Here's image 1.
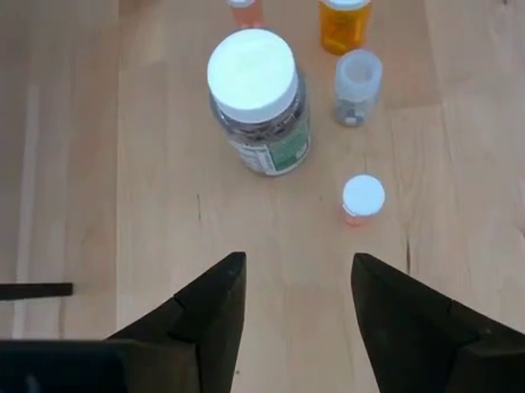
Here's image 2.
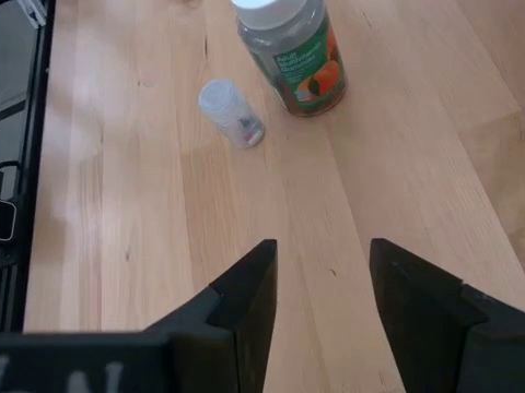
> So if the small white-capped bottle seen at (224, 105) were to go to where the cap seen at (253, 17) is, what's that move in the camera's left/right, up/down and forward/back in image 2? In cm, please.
right: 2.8; up: 4.2; back: 5.0
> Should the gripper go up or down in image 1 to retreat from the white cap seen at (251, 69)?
down
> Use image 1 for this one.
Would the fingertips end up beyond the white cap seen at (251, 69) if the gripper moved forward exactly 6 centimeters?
Nope.
